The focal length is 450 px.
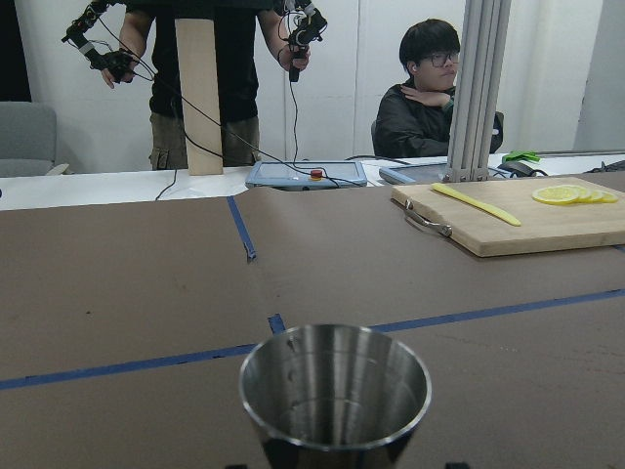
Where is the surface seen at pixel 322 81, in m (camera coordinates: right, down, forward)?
(0.054, -0.883, 2.576)

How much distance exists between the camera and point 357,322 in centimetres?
35.7

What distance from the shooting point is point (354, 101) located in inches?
104.51

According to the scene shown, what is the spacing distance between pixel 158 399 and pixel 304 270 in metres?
0.203

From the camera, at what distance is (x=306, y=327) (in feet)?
0.445

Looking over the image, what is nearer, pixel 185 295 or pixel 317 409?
pixel 317 409

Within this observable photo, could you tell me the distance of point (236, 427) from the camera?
0.833ft

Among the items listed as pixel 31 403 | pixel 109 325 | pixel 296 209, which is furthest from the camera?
pixel 296 209

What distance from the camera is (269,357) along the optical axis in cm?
13.1

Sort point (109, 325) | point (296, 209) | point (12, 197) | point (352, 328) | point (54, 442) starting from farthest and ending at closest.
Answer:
point (12, 197) → point (296, 209) → point (109, 325) → point (54, 442) → point (352, 328)

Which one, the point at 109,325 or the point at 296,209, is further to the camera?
the point at 296,209

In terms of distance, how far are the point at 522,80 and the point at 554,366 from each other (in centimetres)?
270.1

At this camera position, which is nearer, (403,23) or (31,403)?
(31,403)

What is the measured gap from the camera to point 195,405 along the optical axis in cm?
27.0

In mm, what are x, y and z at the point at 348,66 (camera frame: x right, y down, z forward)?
(199, -967, 2579)

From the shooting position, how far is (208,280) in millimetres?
422

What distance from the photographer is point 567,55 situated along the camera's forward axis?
2356 millimetres

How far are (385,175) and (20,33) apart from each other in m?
2.005

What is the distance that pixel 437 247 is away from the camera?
50.4 cm

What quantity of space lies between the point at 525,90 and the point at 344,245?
8.431 feet

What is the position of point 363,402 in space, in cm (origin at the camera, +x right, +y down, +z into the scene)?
(1.6, 5.2, 14.3)

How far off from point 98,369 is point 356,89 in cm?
255.0

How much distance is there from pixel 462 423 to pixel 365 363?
0.500ft
